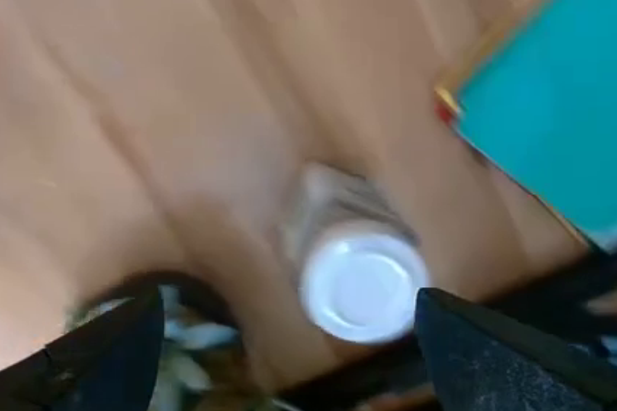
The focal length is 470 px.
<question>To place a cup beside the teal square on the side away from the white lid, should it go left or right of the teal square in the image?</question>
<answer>right</answer>
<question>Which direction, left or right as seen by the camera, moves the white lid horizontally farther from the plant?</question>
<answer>right</answer>
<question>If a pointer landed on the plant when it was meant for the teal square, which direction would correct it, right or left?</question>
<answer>right</answer>
